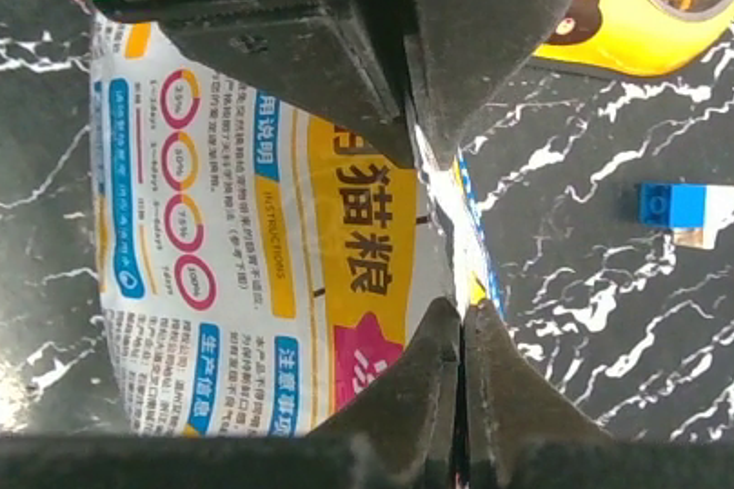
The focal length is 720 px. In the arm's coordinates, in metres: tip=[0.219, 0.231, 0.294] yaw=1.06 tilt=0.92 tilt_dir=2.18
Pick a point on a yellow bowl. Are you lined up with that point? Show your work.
Yellow bowl: pixel (618, 29)
Spot straight below the gripper: (365, 279)
Gap right in the picture ≈ 0.251 m
Gap up in the picture ≈ 0.126 m
Picture right, in the arm's axes = (cos(yaw), sin(yaw)) = (cos(1.06), sin(1.06)) = (0.489, 0.872)
Picture up, in the arm's axes = (-sin(yaw), cos(yaw)) = (-0.872, 0.489)
Move = gap right × picture right + gap up × picture up = 0.251 × (0.489, 0.872) + 0.126 × (-0.872, 0.489) = (0.013, 0.280) m
New position = tip + move = (0.219, 0.231) + (0.013, 0.280) = (0.232, 0.511) m
Length of the move = √(0.013² + 0.280²) = 0.280 m
Lined up (within 0.02 m)? 0.280 ≥ 0.02, so no
